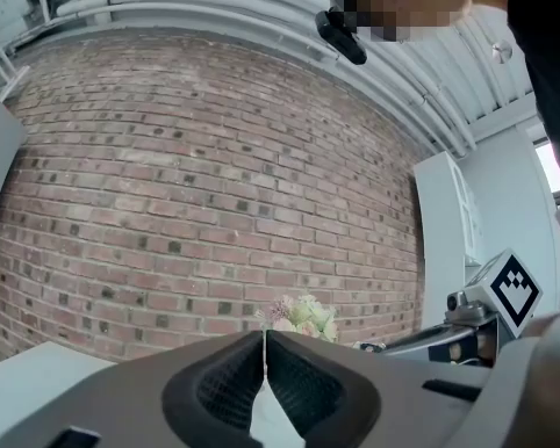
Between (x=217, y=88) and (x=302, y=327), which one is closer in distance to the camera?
(x=302, y=327)

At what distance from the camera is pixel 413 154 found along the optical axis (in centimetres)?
134.0

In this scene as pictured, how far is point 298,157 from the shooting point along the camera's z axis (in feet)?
2.546

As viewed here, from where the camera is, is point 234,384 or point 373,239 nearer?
point 234,384

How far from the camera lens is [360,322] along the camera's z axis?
71.7 cm

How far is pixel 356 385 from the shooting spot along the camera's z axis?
4.1 centimetres

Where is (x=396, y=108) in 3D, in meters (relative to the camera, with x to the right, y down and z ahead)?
(1.102, -1.106, 1.380)

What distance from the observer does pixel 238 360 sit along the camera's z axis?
0.220ft

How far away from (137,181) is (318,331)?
0.697 meters

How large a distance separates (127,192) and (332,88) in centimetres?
136.6

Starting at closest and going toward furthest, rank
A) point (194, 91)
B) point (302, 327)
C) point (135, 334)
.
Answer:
point (302, 327), point (135, 334), point (194, 91)

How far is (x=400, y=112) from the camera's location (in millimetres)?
1408

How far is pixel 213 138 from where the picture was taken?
0.634 meters

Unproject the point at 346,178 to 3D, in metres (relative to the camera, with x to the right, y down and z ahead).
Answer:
(0.339, -0.237, 0.873)

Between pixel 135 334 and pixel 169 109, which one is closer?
pixel 135 334

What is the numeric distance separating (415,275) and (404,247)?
21.6cm

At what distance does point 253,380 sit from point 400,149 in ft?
5.510

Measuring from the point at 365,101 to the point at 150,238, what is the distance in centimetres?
169.5

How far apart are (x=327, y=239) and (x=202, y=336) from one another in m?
0.597

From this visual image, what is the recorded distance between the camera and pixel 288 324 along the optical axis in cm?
29.4

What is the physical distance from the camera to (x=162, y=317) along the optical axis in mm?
424

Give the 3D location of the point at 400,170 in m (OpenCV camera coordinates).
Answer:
(0.871, -0.407, 1.152)

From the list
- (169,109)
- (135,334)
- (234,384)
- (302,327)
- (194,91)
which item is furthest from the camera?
(194,91)
